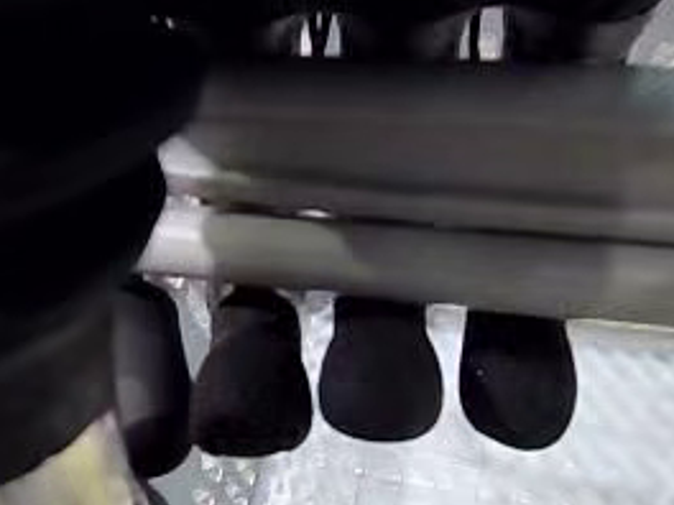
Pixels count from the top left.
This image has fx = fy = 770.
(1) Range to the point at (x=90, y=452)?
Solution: 74 millimeters
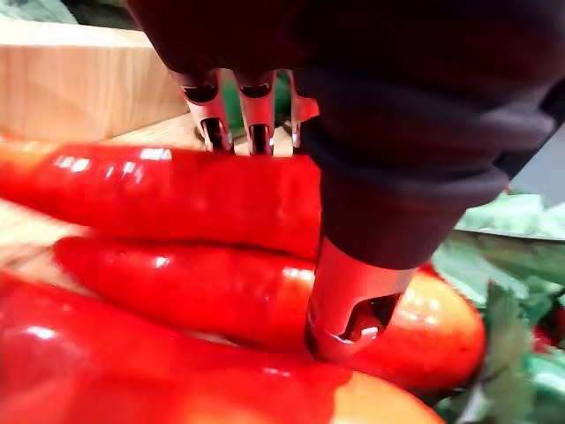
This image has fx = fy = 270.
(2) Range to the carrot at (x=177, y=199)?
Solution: 128 millimeters
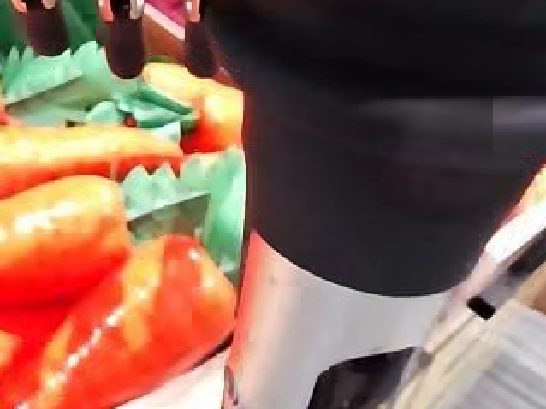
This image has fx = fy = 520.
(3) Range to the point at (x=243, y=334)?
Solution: 78 millimeters
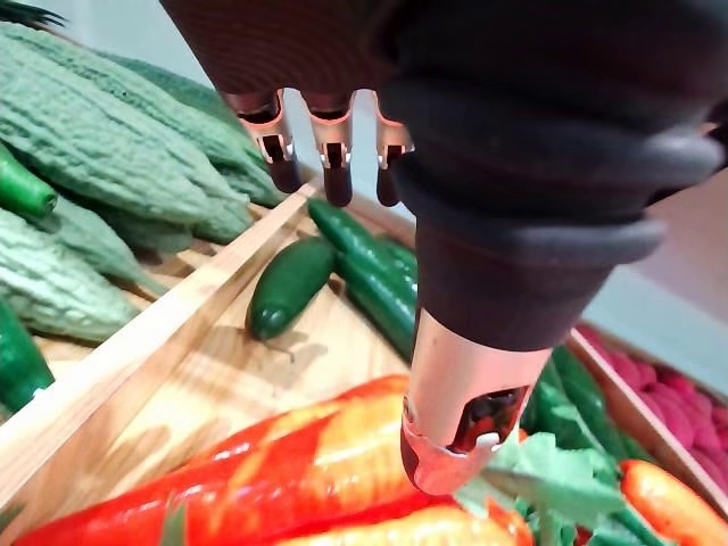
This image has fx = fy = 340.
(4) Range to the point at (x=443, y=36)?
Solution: 46 millimeters
